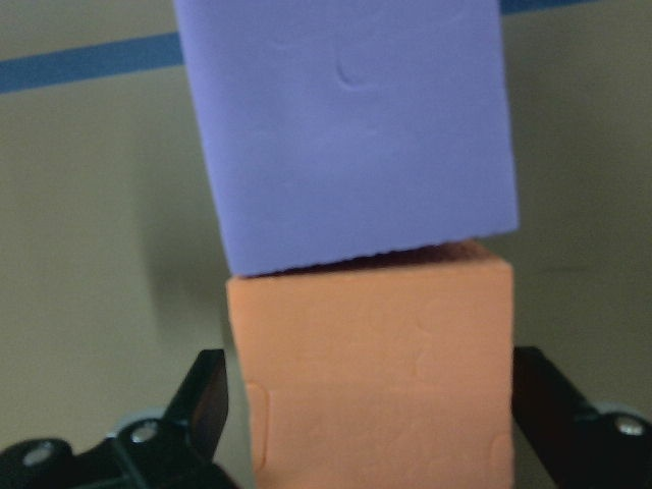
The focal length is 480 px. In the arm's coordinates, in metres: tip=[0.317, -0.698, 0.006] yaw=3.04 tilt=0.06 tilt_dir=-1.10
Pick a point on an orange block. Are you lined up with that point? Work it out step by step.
Orange block: at (378, 377)
Going straight down, the gripper lands at: (368, 358)
Error right in the picture ~ 0.002 m
Error up in the picture ~ 0.018 m, ignoring height (the point only appears below the landing spot because of the viewpoint)
Picture right, in the arm's axes = (cos(yaw), sin(yaw)) = (cos(3.04), sin(3.04)) = (-0.995, 0.101)
Picture up, in the arm's axes = (-sin(yaw), cos(yaw)) = (-0.101, -0.995)
Move = error right * picture right + error up * picture up = 0.002 * (-0.995, 0.101) + 0.018 * (-0.101, -0.995) = (-0.004, -0.018) m
Goal = tip + move = (0.317, -0.698) + (-0.004, -0.018) = (0.313, -0.716) m
Length of the move = sqrt((-0.004)**2 + (-0.018)**2) = 0.018 m
Lined up (within 0.02 m)? 0.018 < 0.02, so yes
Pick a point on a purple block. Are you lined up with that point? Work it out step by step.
Purple block: at (351, 122)
Going straight down, the gripper lands at: (368, 358)
Error right in the picture ~ -0.003 m
Error up in the picture ~ 0.072 m
Picture right, in the arm's axes = (cos(yaw), sin(yaw)) = (cos(3.04), sin(3.04)) = (-0.995, 0.101)
Picture up, in the arm's axes = (-sin(yaw), cos(yaw)) = (-0.101, -0.995)
Move = error right * picture right + error up * picture up = -0.003 * (-0.995, 0.101) + 0.072 * (-0.101, -0.995) = (-0.004, -0.072) m
Goal = tip + move = (0.317, -0.698) + (-0.004, -0.072) = (0.313, -0.770) m
Length of the move = sqrt((-0.004)**2 + (-0.072)**2) = 0.072 m
Lined up (within 0.02 m)? 0.072 >= 0.02, so no
